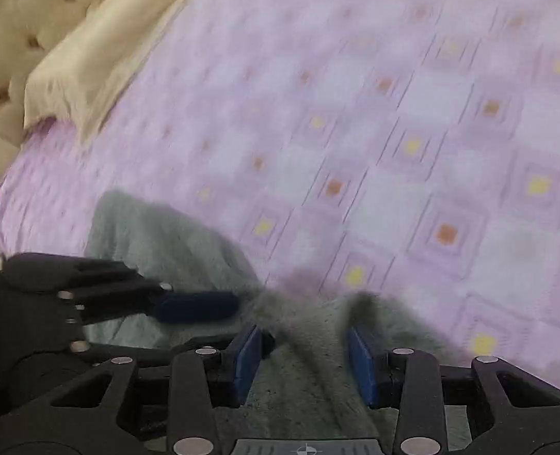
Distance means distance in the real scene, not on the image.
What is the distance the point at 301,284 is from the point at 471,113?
164 millimetres

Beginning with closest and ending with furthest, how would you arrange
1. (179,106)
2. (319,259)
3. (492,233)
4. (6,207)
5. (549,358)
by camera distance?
(549,358) → (492,233) → (319,259) → (179,106) → (6,207)

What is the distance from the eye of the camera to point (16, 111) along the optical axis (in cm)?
95.1

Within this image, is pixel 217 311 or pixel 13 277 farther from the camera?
pixel 217 311

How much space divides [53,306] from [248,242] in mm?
160

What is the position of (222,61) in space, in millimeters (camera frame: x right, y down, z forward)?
(-76, -215, 458)

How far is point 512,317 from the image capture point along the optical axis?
0.543ft

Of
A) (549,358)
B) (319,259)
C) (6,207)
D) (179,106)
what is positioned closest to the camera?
(549,358)

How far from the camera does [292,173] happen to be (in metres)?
0.293

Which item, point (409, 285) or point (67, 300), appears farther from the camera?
point (409, 285)

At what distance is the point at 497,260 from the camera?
0.601 feet

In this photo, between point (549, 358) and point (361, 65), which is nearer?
point (549, 358)

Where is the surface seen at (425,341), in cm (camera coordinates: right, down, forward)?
(7.5, 5.8, 18.0)

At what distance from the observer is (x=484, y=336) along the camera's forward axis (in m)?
0.170

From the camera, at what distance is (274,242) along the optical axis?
0.271m

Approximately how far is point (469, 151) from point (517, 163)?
0.110 ft

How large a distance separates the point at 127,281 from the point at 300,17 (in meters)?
0.361

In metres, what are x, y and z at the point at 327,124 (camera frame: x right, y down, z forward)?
(0.037, -0.081, 0.292)

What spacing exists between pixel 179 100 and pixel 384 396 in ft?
1.562

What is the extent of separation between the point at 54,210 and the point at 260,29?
0.468 metres

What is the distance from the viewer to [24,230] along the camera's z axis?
0.695 meters

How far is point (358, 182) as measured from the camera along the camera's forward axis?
0.257 m

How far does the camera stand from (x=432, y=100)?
0.815 feet
